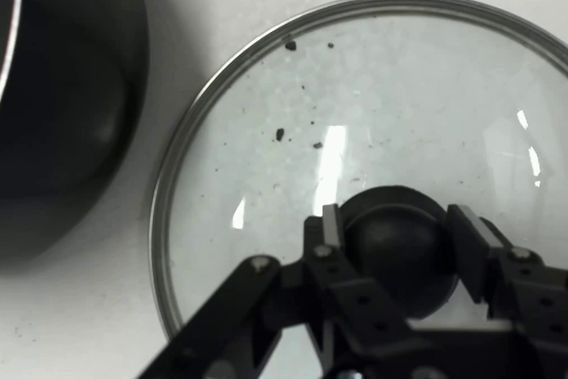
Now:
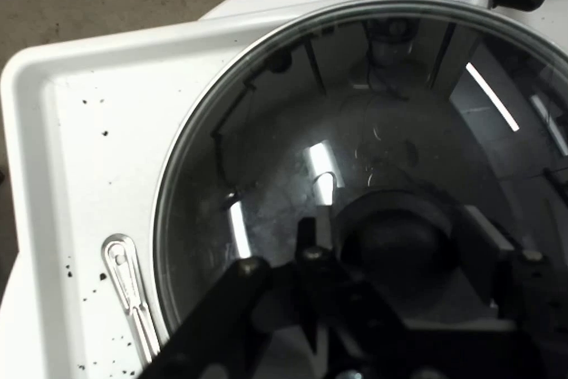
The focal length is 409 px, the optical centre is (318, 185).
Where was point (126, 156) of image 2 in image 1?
out of view
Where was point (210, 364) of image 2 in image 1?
on the gripper
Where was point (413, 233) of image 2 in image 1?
moved
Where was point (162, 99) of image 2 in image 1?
out of view
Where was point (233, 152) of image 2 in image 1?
out of view
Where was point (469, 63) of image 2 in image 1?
out of view
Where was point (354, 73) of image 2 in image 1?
out of view
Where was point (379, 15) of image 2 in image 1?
out of view
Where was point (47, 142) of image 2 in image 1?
out of view
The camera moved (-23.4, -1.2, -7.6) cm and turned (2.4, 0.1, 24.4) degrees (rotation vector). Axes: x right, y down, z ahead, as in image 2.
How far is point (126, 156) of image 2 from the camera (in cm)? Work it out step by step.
In image 1: out of view, so can't triangulate
Estimated depth ≈ 35.7 cm
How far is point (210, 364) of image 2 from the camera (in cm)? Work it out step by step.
In image 1: it moves with the camera, so can't triangulate
Estimated depth ≈ 8.3 cm
